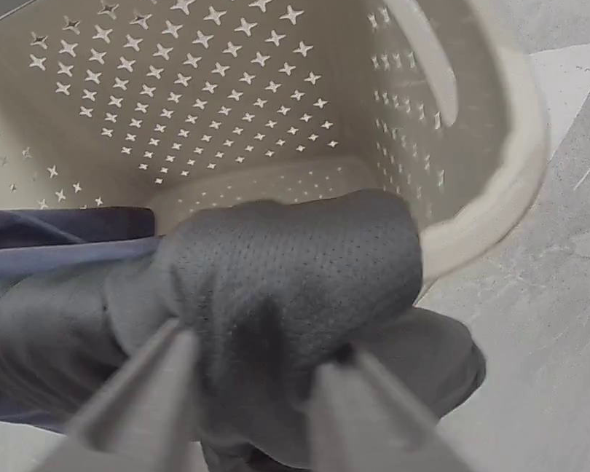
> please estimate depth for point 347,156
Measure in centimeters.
46.3
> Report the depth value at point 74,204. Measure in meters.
0.391
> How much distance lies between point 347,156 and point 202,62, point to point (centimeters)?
22.3
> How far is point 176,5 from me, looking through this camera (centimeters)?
24.6
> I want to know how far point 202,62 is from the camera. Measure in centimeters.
30.7
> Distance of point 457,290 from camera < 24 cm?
no
